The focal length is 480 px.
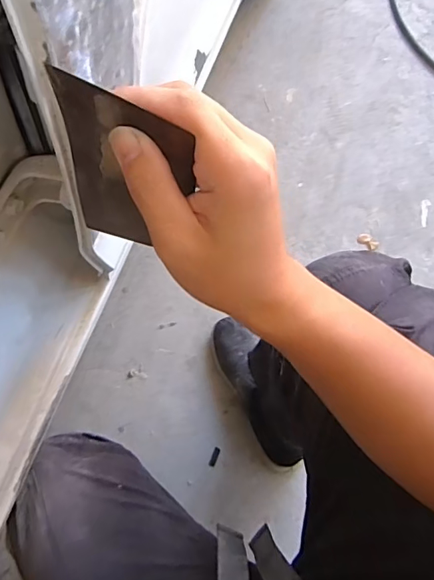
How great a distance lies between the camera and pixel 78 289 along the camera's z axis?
1.908ft

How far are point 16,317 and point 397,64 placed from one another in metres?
1.057

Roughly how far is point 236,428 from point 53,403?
36.9cm

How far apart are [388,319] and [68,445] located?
1.415ft

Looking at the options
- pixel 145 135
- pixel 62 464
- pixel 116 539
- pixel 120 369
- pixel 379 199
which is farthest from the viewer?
pixel 379 199

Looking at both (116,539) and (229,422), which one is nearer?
(116,539)

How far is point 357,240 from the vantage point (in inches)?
38.14

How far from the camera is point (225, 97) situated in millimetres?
974

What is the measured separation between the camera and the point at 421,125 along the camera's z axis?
3.512ft

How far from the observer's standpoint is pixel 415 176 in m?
1.030

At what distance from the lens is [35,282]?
1.597 ft

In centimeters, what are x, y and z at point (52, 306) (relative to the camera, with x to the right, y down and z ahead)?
(-18.8, 1.7, 54.3)

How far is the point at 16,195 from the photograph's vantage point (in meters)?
0.376

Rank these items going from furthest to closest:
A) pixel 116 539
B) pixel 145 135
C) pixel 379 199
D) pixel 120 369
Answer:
pixel 379 199, pixel 120 369, pixel 116 539, pixel 145 135

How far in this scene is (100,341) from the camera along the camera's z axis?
2.829 feet

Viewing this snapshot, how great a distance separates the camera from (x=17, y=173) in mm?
363

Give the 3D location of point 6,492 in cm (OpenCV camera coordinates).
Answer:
(-22.9, 21.6, 52.9)

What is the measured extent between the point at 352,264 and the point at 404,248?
0.621 meters

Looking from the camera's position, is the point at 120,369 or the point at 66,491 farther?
the point at 120,369

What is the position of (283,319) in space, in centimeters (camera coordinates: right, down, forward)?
(3.6, 1.5, 26.6)

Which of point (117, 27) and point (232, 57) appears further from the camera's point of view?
point (232, 57)

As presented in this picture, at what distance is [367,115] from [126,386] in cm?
78.4

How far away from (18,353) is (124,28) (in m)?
0.367
